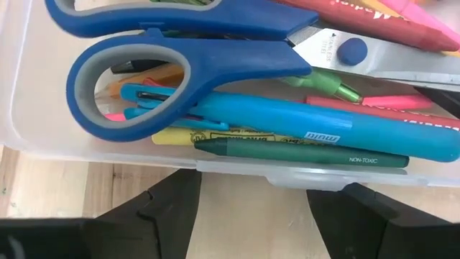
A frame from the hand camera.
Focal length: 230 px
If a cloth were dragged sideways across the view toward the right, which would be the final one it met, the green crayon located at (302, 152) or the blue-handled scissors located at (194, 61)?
The green crayon

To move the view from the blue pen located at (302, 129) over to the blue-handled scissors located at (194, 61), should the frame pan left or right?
Left

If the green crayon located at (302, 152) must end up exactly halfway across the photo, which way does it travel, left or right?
Left

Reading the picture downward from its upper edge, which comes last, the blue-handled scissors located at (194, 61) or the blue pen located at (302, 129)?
The blue pen

